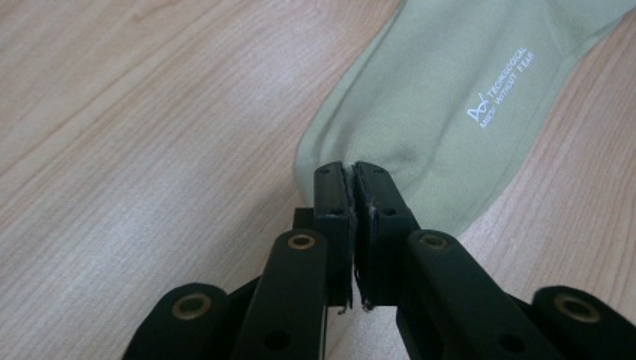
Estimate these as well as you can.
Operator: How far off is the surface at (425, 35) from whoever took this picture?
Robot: 13.6 centimeters or so.
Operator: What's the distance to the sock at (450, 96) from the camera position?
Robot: 12.8 centimeters or so.
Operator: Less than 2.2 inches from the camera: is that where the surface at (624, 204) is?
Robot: nope
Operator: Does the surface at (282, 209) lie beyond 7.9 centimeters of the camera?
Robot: yep
